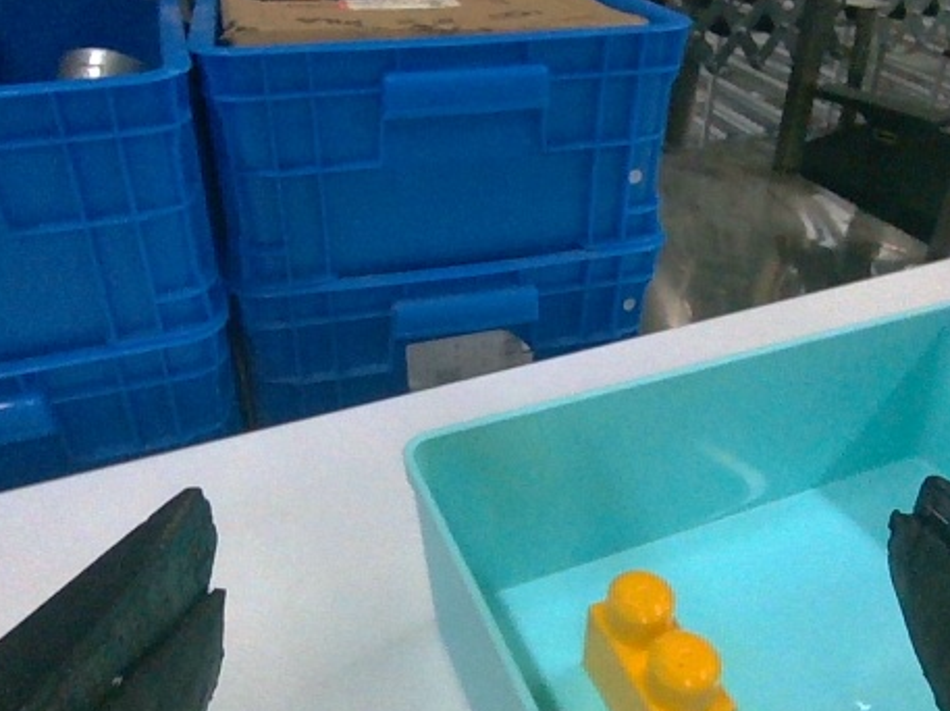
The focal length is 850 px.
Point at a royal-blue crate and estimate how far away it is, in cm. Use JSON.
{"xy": [433, 152], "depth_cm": 54.9}
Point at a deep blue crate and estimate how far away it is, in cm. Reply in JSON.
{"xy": [327, 350], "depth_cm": 59.9}
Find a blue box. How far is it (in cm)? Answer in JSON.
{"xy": [747, 477], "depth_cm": 43.6}
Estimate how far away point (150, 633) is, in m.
0.084
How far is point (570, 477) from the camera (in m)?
0.385
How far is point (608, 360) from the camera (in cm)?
58.7
